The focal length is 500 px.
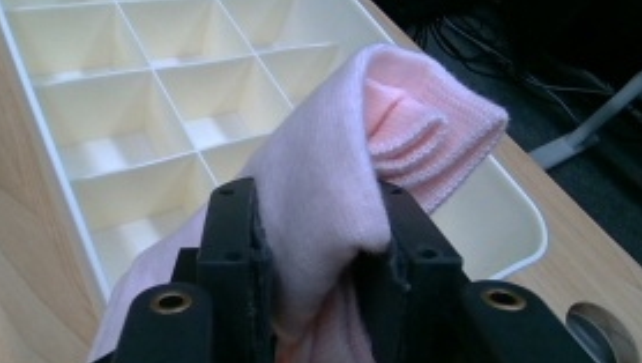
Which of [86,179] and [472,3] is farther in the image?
[472,3]

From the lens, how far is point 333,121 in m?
0.088

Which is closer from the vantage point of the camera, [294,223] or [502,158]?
[294,223]

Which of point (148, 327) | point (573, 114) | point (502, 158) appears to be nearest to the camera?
point (148, 327)

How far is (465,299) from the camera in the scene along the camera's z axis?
0.070 meters

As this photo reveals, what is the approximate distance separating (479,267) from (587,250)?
5.34 inches

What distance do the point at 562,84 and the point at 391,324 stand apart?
1817 mm

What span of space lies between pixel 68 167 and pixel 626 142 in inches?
70.22

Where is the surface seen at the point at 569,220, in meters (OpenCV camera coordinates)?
(0.173, 0.028, 0.375)

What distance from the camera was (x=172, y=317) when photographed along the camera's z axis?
0.063m

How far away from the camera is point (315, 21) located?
1.081 ft

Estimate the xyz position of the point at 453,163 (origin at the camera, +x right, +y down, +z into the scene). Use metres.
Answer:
(0.026, -0.004, 0.103)

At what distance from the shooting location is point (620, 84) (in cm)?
159.4

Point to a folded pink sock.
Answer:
[363,151]

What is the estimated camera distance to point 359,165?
83 mm

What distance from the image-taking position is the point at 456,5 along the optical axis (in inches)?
67.93

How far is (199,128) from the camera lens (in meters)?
0.299

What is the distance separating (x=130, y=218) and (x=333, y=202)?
0.617 feet
